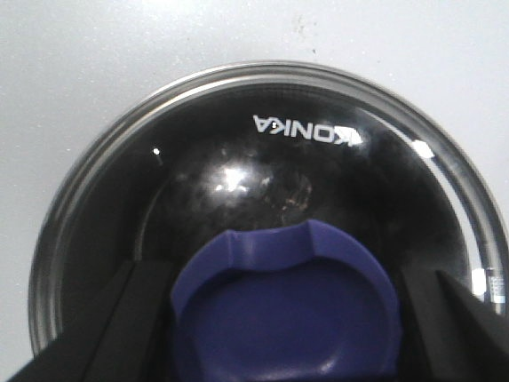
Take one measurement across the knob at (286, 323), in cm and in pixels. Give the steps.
Real span ~ 5.0 cm
Edges: (172, 323), (401, 323)
Span in pixels = 401 - 172 = 229 px
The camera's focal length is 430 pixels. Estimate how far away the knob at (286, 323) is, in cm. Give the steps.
Distance from the camera = focal length * real span / span in pixels = 430 * 5.0 / 229 = 9.4 cm
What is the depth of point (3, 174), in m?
0.257
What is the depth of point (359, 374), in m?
0.094
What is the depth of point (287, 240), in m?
0.099
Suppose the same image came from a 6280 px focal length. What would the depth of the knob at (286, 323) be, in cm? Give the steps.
Distance from the camera = focal length * real span / span in pixels = 6280 * 5.0 / 229 = 137.1 cm
